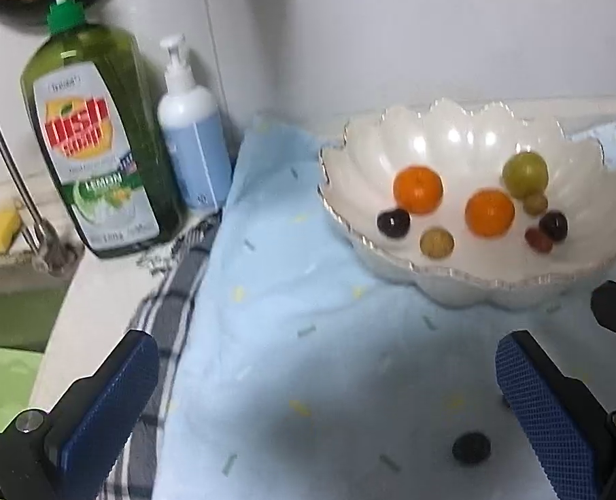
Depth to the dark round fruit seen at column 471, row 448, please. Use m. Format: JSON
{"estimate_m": 0.210}
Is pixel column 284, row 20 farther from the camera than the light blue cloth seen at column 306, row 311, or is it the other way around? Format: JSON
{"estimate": "pixel column 284, row 20"}
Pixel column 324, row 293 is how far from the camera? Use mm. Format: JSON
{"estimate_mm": 328}
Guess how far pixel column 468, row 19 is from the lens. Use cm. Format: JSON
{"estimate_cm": 38.0}
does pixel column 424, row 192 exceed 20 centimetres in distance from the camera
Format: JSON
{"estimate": true}
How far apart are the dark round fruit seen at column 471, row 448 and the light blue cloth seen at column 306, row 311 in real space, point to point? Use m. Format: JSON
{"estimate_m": 0.157}
